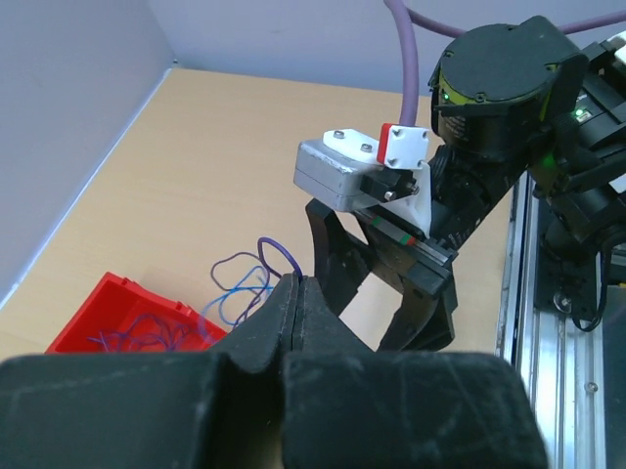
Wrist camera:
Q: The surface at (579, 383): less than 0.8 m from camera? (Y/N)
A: Y
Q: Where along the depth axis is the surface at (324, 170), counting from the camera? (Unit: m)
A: 0.185 m
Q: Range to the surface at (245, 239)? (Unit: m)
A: 0.594 m
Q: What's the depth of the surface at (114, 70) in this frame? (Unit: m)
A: 0.697 m
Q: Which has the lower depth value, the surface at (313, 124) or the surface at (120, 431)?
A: the surface at (120, 431)
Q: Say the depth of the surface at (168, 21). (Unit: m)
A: 0.758 m
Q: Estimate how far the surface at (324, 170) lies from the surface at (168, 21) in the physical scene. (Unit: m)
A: 0.763 m
